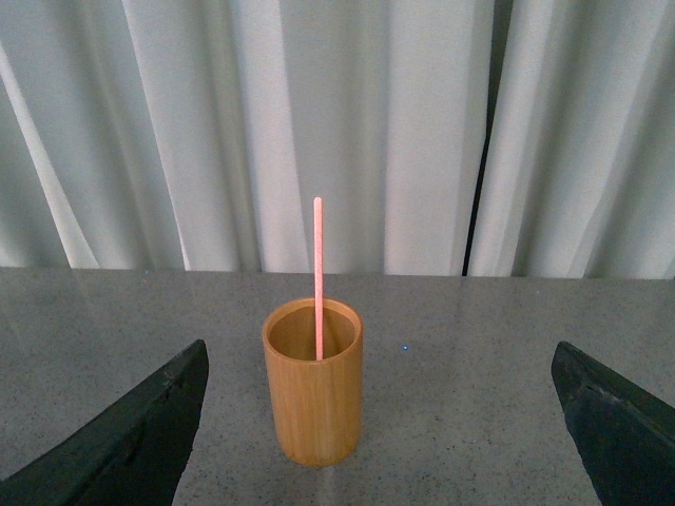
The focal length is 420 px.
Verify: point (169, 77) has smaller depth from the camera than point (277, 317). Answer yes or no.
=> no
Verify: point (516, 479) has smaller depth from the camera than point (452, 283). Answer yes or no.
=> yes
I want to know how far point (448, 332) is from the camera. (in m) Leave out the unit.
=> 0.530
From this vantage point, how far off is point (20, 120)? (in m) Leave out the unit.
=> 0.536
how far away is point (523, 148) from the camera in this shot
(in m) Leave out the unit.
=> 0.533
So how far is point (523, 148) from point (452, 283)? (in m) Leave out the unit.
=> 0.211
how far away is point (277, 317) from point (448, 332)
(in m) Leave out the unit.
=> 0.263
